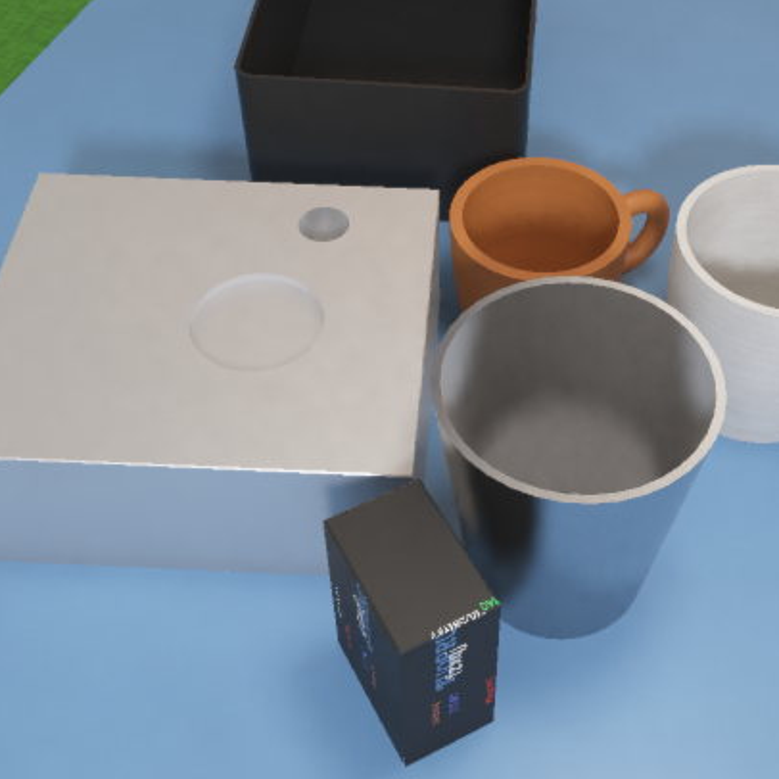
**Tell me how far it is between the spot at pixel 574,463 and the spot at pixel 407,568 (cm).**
11.6 cm

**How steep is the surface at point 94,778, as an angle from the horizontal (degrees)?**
0 deg

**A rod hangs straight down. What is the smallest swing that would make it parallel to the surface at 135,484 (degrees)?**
0 deg

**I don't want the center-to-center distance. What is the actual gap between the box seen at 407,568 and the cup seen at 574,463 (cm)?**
0.9 cm

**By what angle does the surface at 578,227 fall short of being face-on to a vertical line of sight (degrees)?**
84 deg

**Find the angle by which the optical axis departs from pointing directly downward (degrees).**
40 deg

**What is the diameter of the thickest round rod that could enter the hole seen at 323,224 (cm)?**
2.0 cm

